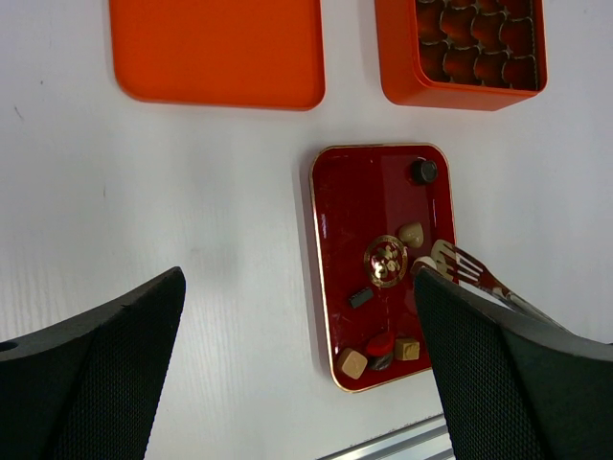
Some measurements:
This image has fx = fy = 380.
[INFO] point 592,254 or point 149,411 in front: point 149,411
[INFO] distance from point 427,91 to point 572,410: 14 inches
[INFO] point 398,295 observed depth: 16 inches
